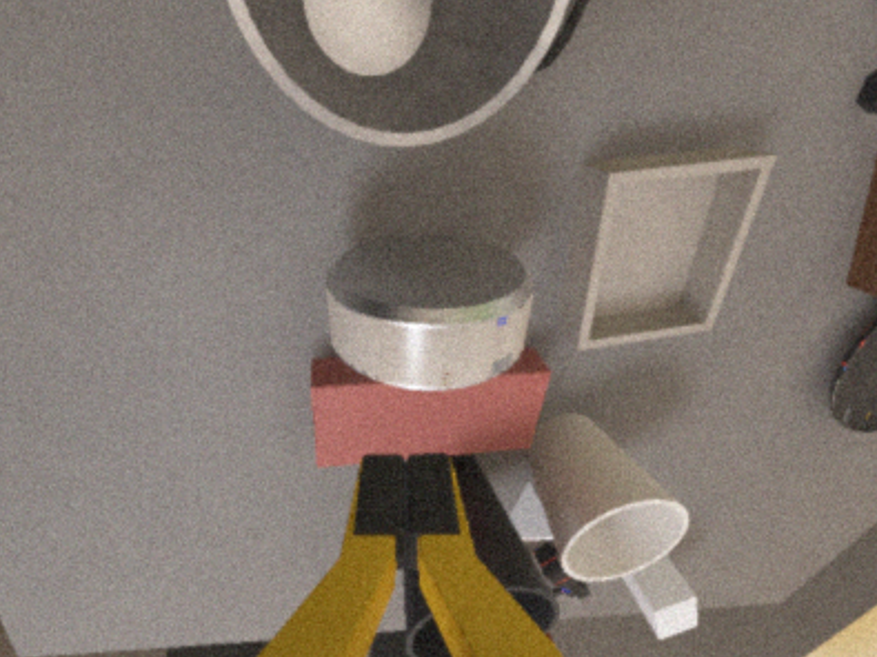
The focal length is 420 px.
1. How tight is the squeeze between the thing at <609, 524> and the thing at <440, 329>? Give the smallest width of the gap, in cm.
11.4
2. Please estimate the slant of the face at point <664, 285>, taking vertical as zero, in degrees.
90
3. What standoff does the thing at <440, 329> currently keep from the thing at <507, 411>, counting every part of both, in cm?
3.7
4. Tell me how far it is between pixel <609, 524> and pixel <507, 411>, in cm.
11.8
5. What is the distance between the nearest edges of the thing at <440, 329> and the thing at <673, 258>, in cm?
4.5
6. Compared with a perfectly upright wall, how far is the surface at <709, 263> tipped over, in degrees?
0
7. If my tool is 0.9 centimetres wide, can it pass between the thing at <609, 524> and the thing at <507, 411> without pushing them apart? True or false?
True
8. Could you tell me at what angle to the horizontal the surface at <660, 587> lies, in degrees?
90
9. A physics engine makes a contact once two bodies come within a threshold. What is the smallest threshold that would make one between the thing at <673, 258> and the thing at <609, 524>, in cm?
7.0
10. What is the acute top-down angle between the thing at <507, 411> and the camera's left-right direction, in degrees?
5
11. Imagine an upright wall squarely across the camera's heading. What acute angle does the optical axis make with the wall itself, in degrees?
34
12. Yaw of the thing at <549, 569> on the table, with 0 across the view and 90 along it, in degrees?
55
